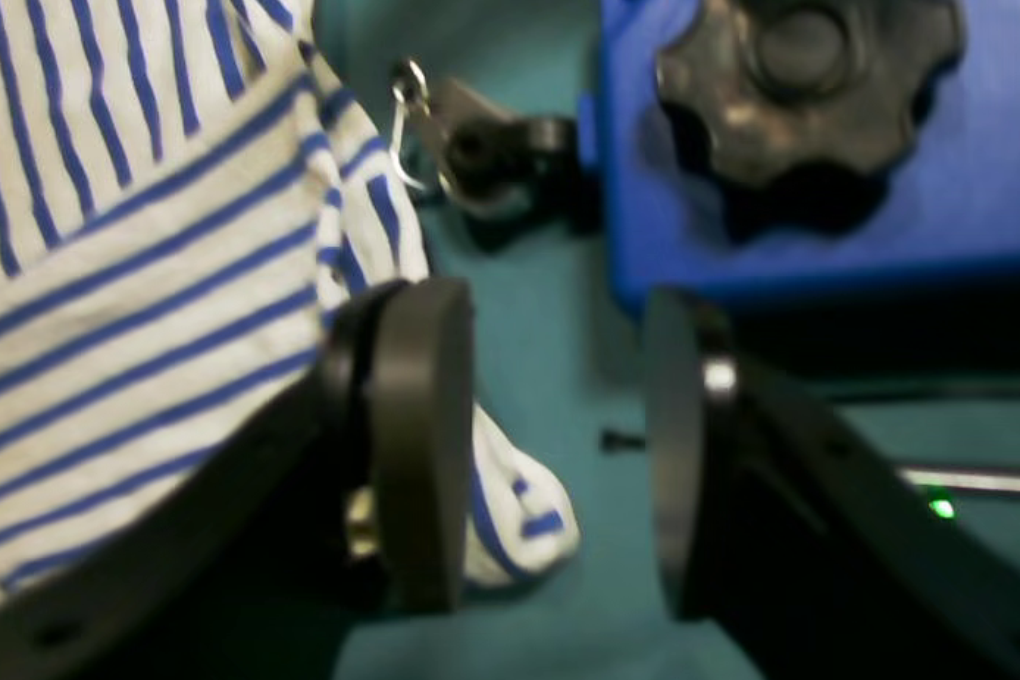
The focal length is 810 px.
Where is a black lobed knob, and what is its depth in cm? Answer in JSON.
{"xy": [809, 53], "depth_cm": 16.6}
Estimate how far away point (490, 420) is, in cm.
23.1
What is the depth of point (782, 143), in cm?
16.6
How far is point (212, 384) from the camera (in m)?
0.26
